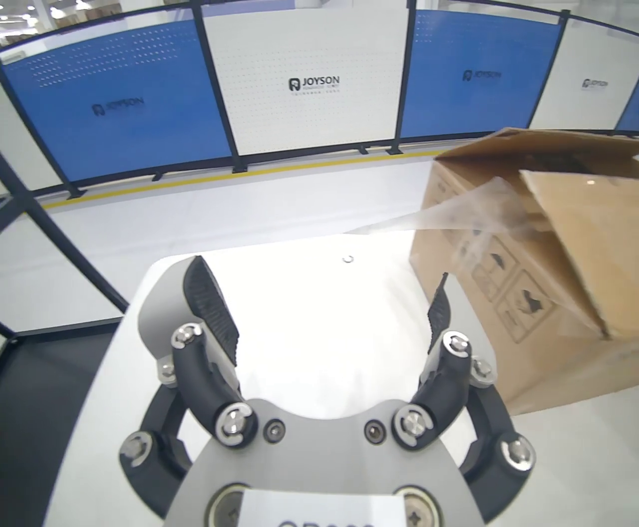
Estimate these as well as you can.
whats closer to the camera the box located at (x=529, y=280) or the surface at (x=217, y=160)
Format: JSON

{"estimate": "box located at (x=529, y=280)"}

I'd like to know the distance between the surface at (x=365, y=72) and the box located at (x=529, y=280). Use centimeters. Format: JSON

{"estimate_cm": 227.7}

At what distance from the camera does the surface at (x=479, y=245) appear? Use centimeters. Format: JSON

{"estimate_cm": 20.7}

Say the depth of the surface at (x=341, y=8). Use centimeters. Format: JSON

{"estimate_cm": 154.2}

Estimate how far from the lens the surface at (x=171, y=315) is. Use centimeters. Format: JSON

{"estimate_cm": 7.8}

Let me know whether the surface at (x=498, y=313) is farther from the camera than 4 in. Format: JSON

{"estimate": true}

